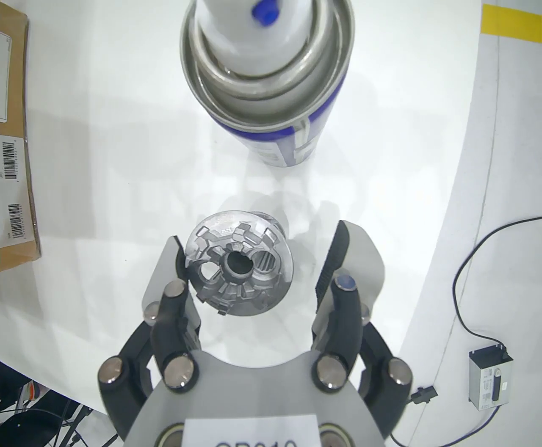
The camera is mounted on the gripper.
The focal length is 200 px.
Estimate the camera's range to the point at (472, 395). A rough figure will do.
=> 704 mm.
How far is the point at (447, 222) away from the point at (372, 387)? A rough figure will do.
=> Straight line: 799 mm.
By what amount is the point at (405, 57) deeper than the point at (372, 387)? A rough figure will do.
=> It's 48 mm deeper.
How far from the camera would you say the point at (111, 87) is? A rough figure will do.
=> Somewhere near 161 mm.
